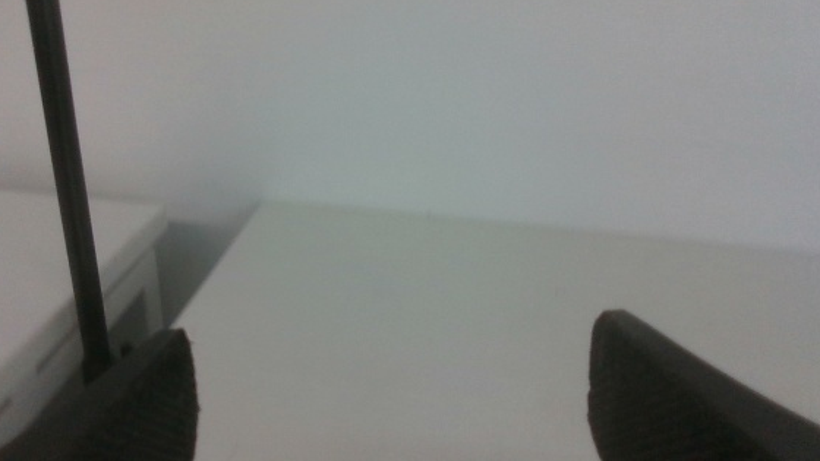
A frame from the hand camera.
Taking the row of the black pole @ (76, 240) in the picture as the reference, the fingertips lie below it.
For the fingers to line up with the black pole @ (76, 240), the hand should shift 209 millimetres to the left.
